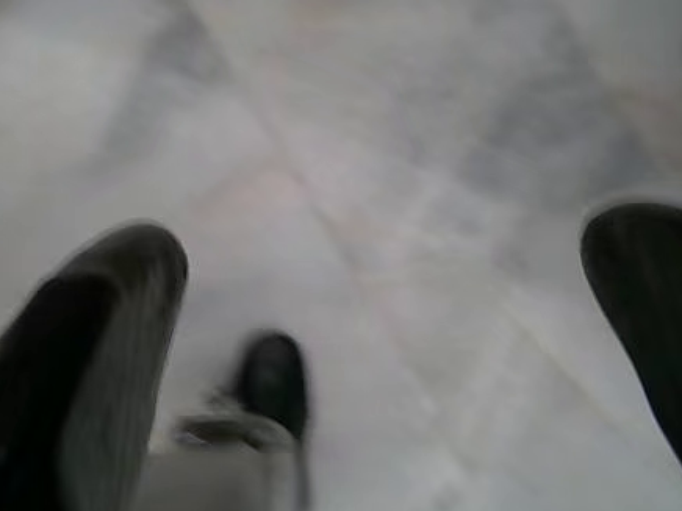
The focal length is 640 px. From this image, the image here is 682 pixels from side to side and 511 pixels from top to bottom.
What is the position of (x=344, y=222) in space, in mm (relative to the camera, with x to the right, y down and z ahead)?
(3, -34, 639)

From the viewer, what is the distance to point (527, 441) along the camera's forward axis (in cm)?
63.7

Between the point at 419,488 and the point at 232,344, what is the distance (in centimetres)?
23.0

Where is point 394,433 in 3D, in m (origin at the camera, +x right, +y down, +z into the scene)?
(0.051, 0.174, 0.634)

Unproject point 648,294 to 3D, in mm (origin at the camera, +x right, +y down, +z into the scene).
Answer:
(41, 5, 89)

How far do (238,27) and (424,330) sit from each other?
1.206 feet

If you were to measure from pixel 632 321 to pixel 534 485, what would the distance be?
0.601m

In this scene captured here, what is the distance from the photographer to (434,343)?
2.091 ft

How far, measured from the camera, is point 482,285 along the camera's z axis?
0.640 m

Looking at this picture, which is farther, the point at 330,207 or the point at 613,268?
the point at 330,207

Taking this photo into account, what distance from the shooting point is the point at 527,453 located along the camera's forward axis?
0.636m

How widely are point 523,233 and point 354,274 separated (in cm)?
17.2

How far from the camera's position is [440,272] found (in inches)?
25.16

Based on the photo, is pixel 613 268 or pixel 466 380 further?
pixel 466 380

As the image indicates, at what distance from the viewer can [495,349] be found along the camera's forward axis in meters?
0.638

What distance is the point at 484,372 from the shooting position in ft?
2.091

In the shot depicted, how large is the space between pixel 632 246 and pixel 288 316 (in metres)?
0.555

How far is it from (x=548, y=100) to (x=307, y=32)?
26.2 cm

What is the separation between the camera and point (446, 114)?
0.645m

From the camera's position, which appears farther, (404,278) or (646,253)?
(404,278)

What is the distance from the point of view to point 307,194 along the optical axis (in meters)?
0.640
